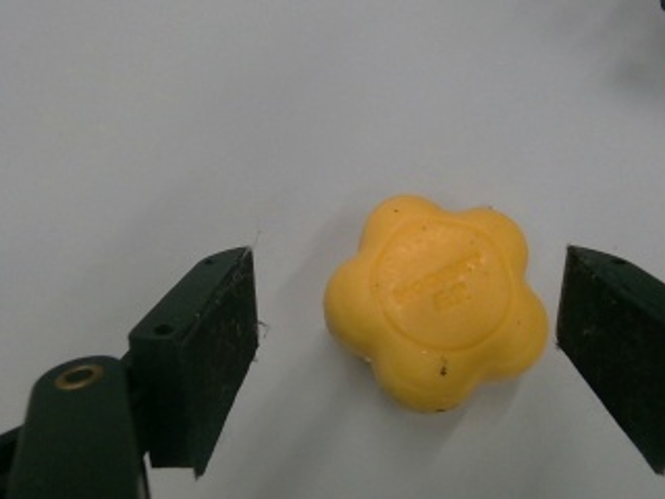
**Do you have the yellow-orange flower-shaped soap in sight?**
yes

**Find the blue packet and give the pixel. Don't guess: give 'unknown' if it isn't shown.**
unknown

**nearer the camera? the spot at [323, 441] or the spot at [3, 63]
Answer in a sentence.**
When the spot at [323, 441] and the spot at [3, 63] are compared by distance to the camera, the closer is the spot at [323, 441].

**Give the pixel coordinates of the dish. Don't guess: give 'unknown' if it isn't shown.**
unknown

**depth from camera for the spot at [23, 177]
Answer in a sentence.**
The estimated depth of the spot at [23, 177] from the camera is 18.3 centimeters.

